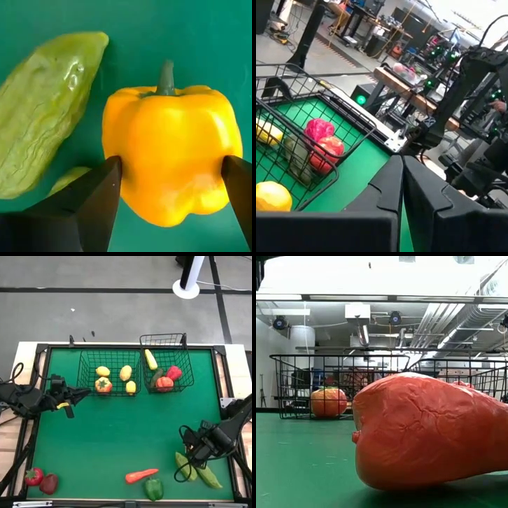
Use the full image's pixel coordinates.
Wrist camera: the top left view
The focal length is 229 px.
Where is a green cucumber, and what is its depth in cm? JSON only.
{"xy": [32, 115], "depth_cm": 11.8}
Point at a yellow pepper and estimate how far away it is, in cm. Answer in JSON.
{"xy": [168, 157], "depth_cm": 9.8}
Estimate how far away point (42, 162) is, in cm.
13.1
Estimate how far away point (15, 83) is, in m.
0.11
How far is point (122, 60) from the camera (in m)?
0.15
